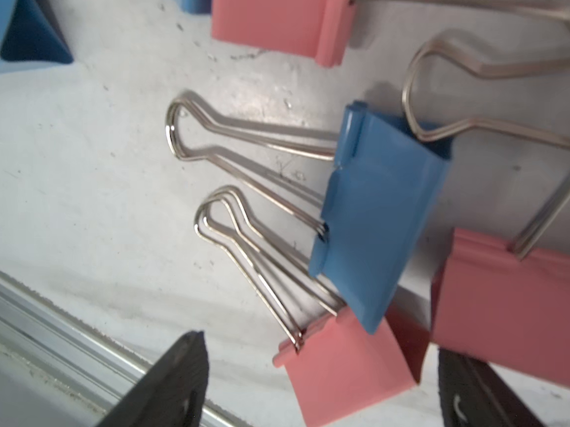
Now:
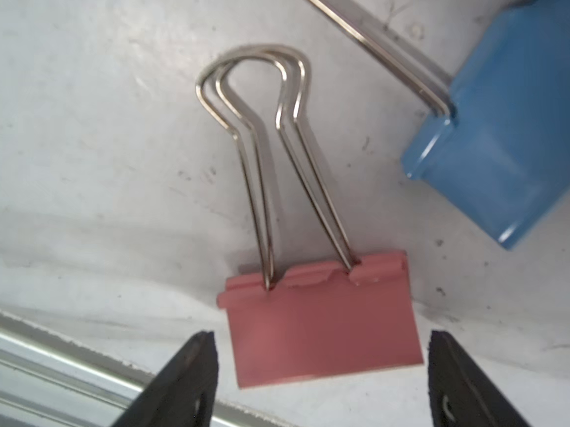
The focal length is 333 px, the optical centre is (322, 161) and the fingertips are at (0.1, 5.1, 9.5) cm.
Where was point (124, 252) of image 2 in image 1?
[177, 312]
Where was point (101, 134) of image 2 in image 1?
[152, 242]
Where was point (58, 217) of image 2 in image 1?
[140, 289]
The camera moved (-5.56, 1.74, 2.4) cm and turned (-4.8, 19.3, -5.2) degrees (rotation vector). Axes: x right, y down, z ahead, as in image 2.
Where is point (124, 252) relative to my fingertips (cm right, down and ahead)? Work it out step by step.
In image 1: (177, 312)
Lens distortion: small
Corrected for the turn = (177, 312) rotated by (4.8, -19.3, 5.2) degrees = (7, 290)
Shift in x = 7 - 124 = -117 px
Pixels from centre = 7 - 322 = -315 px
Depth = (focal length * move right - pixels from centre * move ahead) / shift = (333 * (-5.56) - (-315) * 2.4) / (-117) = (-1851.48 - (-756)) / (-117) = -1095.48 / (-117) = 9.4 cm
Right of the camera ~ -5.5 cm
Down from the camera ~ 2.4 cm
Offset = (right, down, depth) - fingertips = (-5.5, 2.4, 9.4) - (0.1, 5.1, 9.5) = (-5.6, -2.7, -0.1) cm
If I closed now, would that point be between the fingertips? no
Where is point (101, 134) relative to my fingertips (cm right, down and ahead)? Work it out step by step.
In image 1: (152, 242)
Lens distortion: small
Corrected for the turn = (152, 242) rotated by (4.8, -19.3, 5.2) degrees = (-30, 206)
Shift in x = -30 - 101 = -131 px
Pixels from centre = -30 - 322 = -352 px
Depth = (focal length * move right - pixels from centre * move ahead) / shift = (333 * (-5.56) - (-352) * 2.4) / (-131) = (-1851.48 - (-844.8)) / (-131) = -1006.68 / (-131) = 7.7 cm
Right of the camera = (x - centre x) * depth / focal length = (101 - 322) * 7.7 / 333 = -5.1 cm
Down from the camera = (y - centre y) * depth / focal length = (134 - 161) * 7.7 / 333 = -0.6 cm
Offset = (right, down, depth) - fingertips = (-5.1, -0.6, 7.7) - (0.1, 5.1, 9.5) = (-5.2, -5.7, -1.8) cm
If I closed now, would that point be between the fingertips? no
